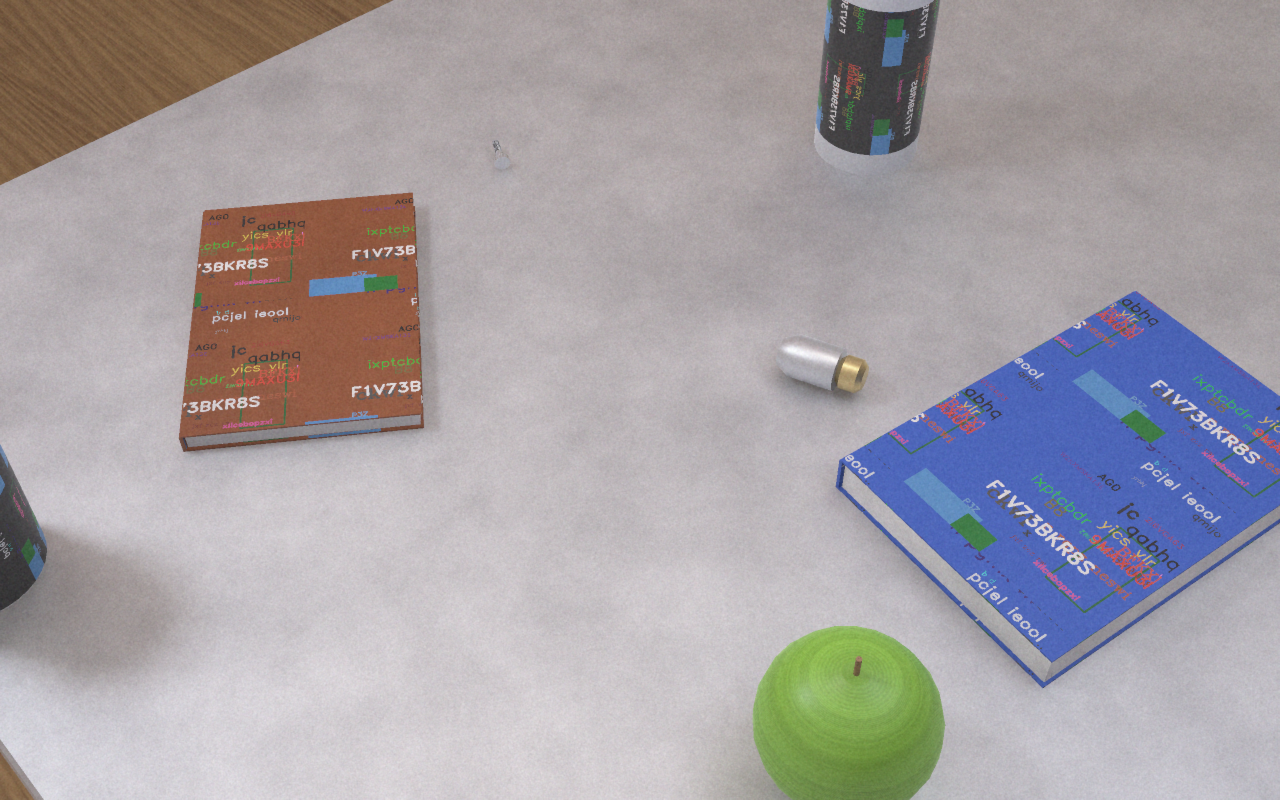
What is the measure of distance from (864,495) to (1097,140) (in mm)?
336

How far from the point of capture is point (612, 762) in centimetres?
63.4

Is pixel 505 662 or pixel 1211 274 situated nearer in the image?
pixel 505 662

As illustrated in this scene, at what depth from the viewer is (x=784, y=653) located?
0.604 metres

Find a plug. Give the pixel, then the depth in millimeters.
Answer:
(821,364), 766 millimeters

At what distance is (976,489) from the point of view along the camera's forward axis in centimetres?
70.7

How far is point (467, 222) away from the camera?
873mm

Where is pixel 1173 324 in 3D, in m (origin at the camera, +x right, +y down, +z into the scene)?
(0.278, -0.039, 0.782)

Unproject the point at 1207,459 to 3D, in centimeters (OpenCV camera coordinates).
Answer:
(27.2, 2.8, 71.9)

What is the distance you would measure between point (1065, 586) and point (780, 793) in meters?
0.160

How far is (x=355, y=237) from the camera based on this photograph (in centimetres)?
84.8

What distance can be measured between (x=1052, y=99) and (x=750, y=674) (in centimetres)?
47.4

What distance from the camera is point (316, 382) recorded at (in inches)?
30.35

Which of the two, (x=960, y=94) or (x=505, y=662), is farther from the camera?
(x=960, y=94)

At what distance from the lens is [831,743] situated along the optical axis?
1.873ft

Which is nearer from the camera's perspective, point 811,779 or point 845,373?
point 811,779

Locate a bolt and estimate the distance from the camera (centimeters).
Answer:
(500, 157), 89.9 centimeters

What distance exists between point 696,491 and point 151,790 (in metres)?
0.281

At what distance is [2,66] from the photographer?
2.166 m
